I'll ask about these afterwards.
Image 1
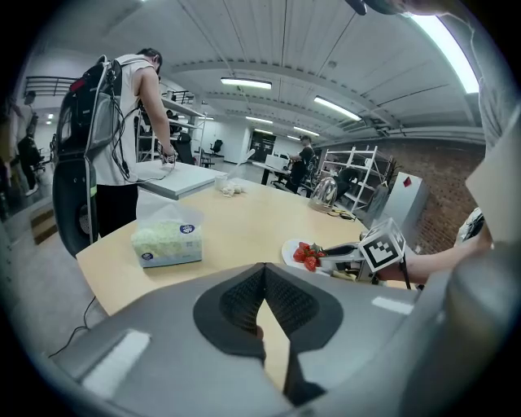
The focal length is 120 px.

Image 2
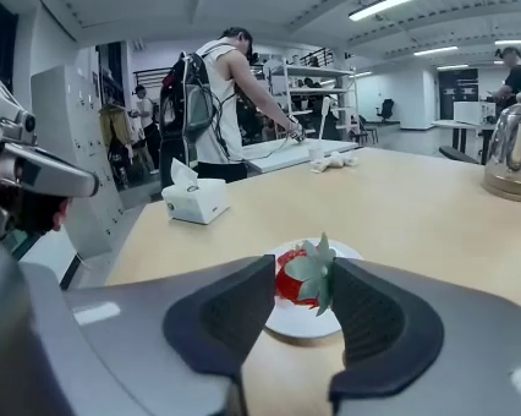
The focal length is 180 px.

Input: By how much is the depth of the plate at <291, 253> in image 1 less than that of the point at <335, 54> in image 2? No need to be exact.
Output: 2.8 m
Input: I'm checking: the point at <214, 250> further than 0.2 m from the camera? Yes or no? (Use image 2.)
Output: yes
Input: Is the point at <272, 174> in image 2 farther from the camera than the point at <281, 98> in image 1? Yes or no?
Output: no
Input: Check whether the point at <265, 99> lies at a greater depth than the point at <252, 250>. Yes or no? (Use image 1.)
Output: yes
